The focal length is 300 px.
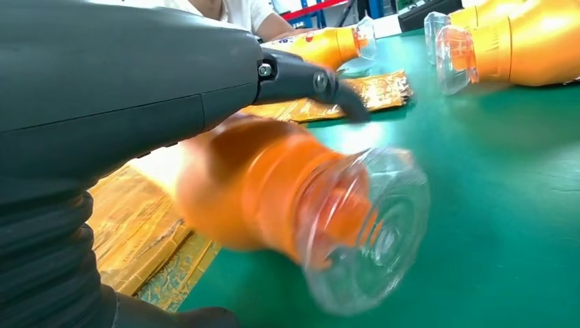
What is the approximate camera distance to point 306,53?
1.534 ft
